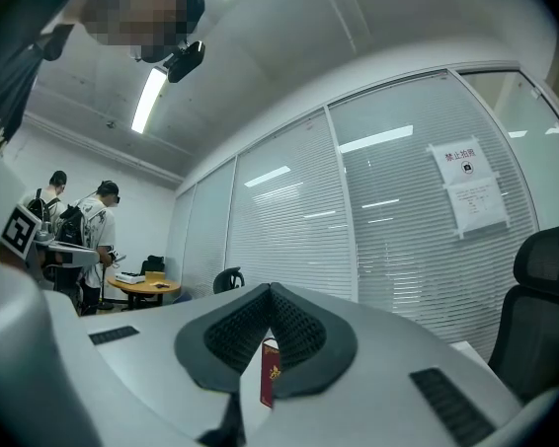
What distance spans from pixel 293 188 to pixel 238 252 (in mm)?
708

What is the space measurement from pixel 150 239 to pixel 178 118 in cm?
254.8

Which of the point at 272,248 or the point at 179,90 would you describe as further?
the point at 179,90

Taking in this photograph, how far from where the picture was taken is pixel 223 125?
2196 mm

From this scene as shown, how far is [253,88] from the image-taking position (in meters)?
1.764

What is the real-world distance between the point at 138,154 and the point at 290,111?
3.410m

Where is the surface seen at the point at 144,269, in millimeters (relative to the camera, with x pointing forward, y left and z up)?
(2333, 2700, -998)

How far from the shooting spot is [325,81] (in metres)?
1.057

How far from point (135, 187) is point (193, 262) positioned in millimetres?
2364

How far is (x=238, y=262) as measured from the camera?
122.6 cm

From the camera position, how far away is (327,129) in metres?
0.971

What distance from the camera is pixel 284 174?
1126mm

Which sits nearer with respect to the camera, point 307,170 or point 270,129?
point 307,170

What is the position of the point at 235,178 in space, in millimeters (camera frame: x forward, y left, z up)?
(1542, 481, 495)

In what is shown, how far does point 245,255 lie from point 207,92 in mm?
2628

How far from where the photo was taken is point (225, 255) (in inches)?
53.15

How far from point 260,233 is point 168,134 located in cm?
340.1

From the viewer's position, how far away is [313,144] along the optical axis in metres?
1.020

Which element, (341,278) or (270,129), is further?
(270,129)

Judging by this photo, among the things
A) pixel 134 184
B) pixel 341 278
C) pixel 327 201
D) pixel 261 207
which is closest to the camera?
pixel 341 278

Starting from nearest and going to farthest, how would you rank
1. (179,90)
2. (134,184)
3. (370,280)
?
(370,280), (179,90), (134,184)

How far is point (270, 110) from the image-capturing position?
1.463 m

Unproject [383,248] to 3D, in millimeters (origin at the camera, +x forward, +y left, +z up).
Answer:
(654, -509, -127)
